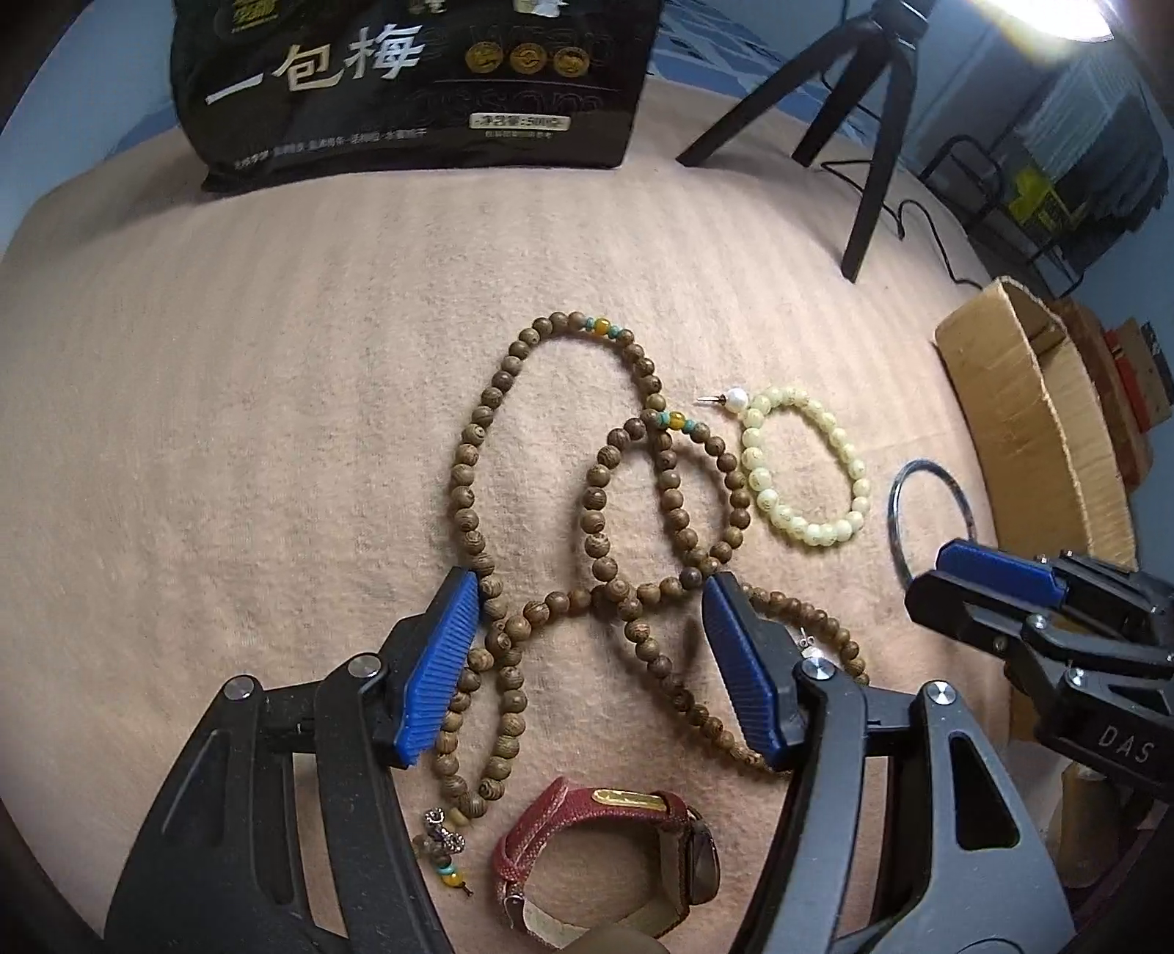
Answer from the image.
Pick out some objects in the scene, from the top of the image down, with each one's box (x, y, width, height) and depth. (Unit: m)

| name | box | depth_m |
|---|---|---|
| brown wooden bead necklace | [433, 312, 435, 515] | 0.111 |
| pearl earring | [699, 386, 172, 161] | 0.154 |

